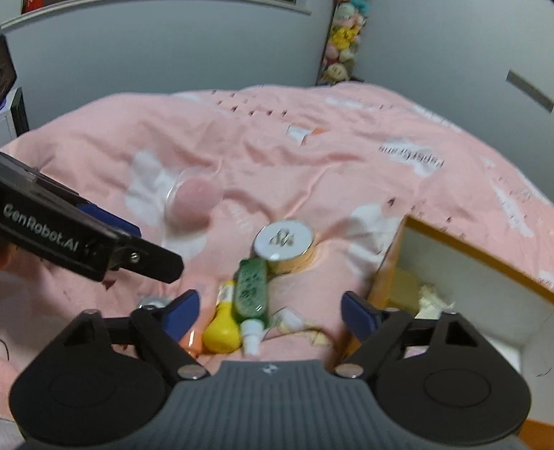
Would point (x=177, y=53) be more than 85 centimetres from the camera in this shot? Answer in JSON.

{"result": true}

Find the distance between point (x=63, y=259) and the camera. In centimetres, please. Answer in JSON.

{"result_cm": 8}

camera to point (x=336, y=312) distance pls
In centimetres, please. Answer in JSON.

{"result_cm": 27}

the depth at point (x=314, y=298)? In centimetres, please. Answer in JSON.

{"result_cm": 28}

